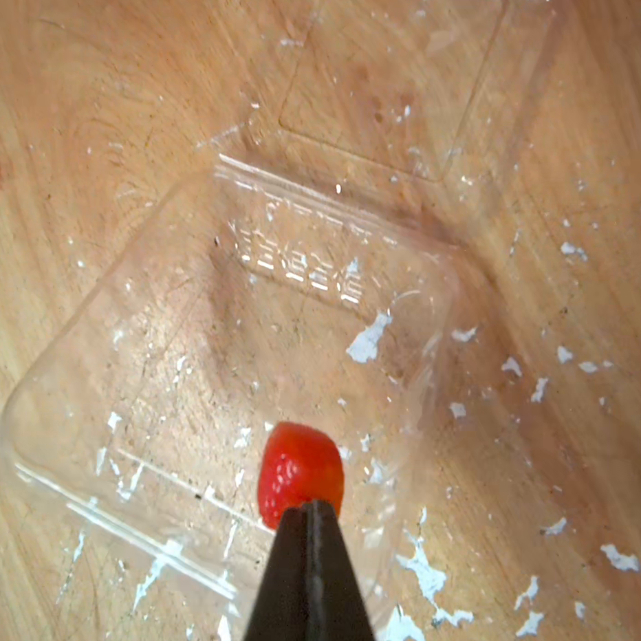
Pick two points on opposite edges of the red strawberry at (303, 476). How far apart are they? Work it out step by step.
Real span ≈ 1.9 cm
Edge pixels: (259, 476), (344, 476)
Apparent span = 344 - 259 = 85 px
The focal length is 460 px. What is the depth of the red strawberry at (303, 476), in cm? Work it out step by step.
Distance from the camera = focal length · real span / apparent span = 460 · 1.9 / 85 = 10.3 cm
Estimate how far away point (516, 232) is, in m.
0.163
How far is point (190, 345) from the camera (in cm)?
18.2
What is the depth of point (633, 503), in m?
0.151
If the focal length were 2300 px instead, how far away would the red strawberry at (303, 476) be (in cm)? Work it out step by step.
Distance from the camera = focal length · real span / apparent span = 2300 · 1.9 / 85 = 51.4 cm
